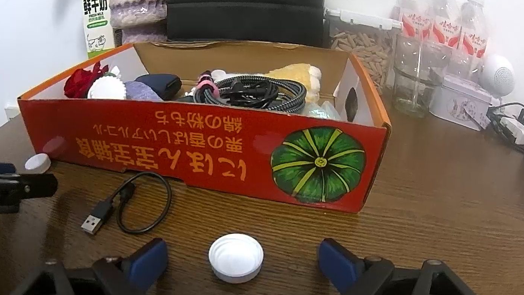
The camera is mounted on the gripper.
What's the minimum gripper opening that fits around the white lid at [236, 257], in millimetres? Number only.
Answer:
30
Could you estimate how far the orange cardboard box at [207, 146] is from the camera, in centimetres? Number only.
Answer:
18.0
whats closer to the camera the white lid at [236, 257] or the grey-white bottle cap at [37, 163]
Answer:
white lid
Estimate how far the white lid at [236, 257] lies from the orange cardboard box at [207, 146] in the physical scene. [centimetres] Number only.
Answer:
7.4
